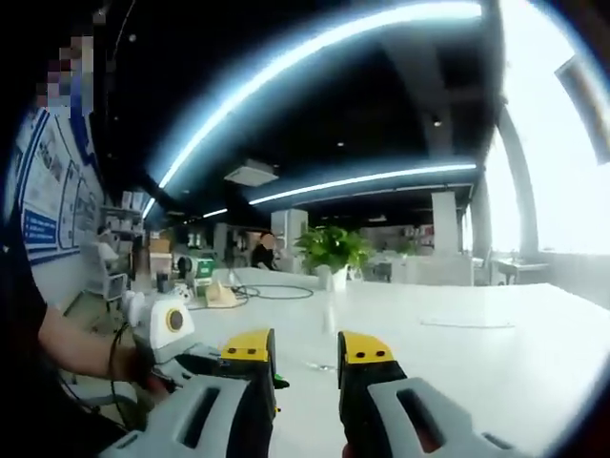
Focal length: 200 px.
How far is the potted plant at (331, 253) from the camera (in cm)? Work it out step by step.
Physical size ≈ 27.2 cm
Edge pixels: (314, 271), (353, 232)
Size in the image = sqrt((353 - 314)^2 + (271 - 232)^2) = 55 px
Distance = focal length * physical size / size in the image = 200 * 27.2 / 55 = 98.9 cm
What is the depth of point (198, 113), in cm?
207.1
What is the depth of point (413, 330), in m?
0.433
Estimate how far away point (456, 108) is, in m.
1.797
